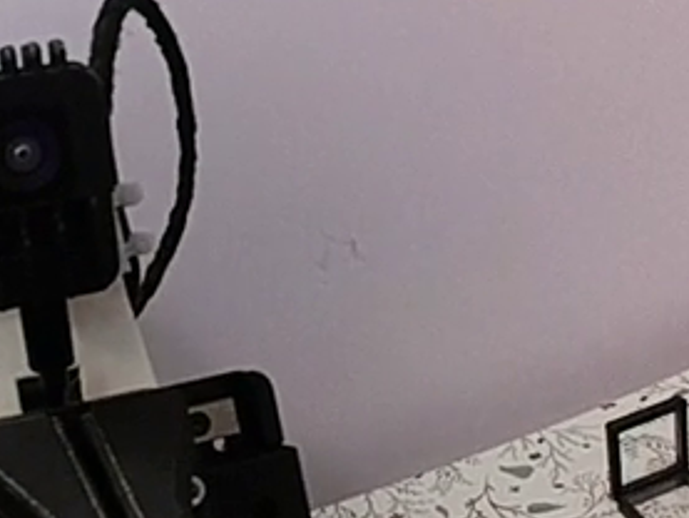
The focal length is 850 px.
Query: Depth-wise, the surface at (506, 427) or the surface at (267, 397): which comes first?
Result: surface at (267, 397)
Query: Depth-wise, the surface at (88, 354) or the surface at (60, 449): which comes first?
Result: surface at (60, 449)
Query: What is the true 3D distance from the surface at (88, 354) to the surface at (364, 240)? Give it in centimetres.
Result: 55.2
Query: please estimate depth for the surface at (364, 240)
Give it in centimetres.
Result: 73.8
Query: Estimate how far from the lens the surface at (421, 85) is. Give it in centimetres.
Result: 71.8
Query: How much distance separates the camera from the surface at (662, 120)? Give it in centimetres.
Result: 79.1
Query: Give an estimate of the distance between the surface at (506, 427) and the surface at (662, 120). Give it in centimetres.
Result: 33.8
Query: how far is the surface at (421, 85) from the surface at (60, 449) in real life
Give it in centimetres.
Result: 61.2
